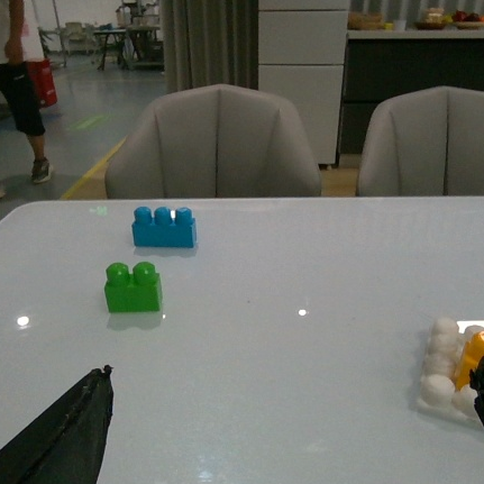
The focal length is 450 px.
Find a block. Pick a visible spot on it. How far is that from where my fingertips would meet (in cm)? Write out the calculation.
Where the fingertips would meet: pixel (279, 361), depth ≈ 10.2 cm
Block: pixel (162, 231), depth ≈ 69.2 cm
Ahead = object depth - fingertip depth = 69.2 - 10.2 = 59.0 cm
Right of the fingertips ≈ -12.8 cm
Down from the fingertips ≈ -7.5 cm
Straight-line distance = sqrt(ahead^2 + right^2 + down^2) = sqrt(59.0^2 + (-12.8)^2 + (-7.5)^2) = 60.8 cm
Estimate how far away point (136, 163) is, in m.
0.99
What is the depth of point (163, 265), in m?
0.67
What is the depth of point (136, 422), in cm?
41.3
